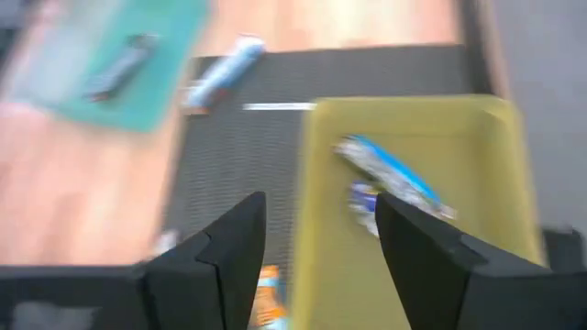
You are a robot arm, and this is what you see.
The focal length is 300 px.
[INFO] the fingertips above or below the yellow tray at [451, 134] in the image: Below
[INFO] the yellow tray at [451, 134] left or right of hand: Right
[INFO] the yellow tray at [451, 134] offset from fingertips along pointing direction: 20.0 cm
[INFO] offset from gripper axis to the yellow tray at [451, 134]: 15.3 cm to the right / 2.3 cm down
